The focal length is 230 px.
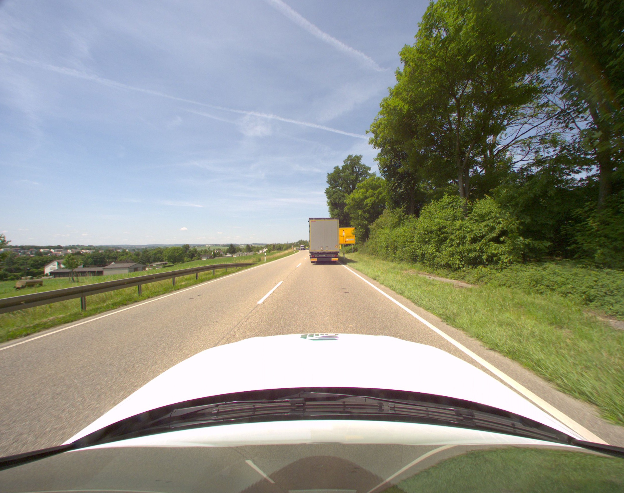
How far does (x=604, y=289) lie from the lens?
523cm

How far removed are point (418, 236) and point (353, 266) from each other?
5.27 m

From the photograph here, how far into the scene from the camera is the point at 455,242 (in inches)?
409

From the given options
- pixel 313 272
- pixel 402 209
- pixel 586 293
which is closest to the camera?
pixel 586 293

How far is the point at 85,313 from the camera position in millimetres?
6194

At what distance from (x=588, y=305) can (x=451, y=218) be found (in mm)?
6782

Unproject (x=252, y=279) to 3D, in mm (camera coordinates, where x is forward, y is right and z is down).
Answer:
(12059, -3304, 1739)

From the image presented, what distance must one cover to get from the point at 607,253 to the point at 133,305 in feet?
43.4

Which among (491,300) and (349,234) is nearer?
(491,300)

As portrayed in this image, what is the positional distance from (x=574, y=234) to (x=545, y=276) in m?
1.97

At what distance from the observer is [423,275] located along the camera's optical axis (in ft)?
39.8

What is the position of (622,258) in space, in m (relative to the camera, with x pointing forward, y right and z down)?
(5.80, 7.61, 0.33)

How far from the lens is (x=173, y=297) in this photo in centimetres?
804

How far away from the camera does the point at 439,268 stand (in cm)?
1175

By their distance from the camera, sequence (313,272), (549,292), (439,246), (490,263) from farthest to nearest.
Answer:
(313,272)
(439,246)
(490,263)
(549,292)

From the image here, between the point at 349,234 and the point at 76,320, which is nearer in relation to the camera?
the point at 76,320

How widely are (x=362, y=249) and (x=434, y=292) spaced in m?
28.7

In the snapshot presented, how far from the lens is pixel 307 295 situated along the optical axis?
7349mm

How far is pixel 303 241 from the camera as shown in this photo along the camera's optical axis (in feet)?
62.9

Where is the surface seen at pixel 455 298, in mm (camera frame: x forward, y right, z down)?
(6099, 3629, 1371)

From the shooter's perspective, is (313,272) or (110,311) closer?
(110,311)

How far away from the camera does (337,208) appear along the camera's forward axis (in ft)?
170

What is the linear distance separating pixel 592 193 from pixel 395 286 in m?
10.5
